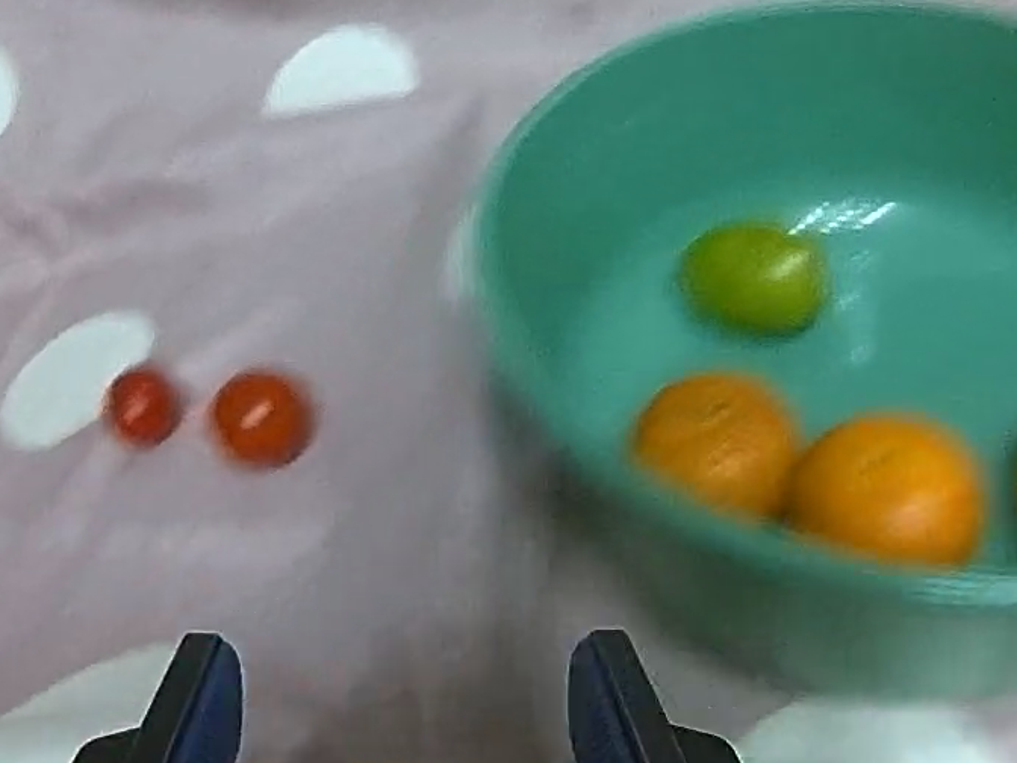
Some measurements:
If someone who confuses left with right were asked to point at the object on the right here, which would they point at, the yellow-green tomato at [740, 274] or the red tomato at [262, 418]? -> The red tomato.
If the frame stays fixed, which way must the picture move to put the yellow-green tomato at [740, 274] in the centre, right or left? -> Left.
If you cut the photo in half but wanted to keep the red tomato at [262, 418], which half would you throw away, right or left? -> Right.
